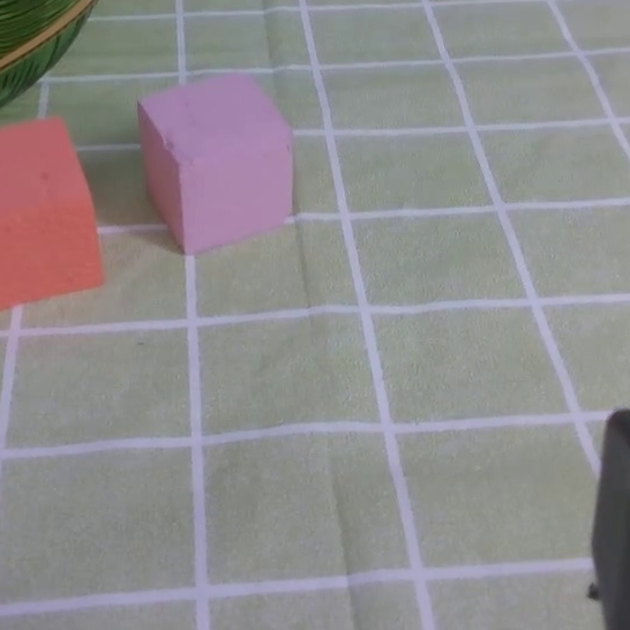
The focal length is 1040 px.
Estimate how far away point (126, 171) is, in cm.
33.5
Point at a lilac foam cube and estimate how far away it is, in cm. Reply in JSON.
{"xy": [217, 158], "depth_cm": 28.7}
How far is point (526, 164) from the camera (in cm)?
33.7
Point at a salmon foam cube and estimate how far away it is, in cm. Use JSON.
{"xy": [21, 210], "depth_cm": 27.0}
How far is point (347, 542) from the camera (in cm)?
24.0
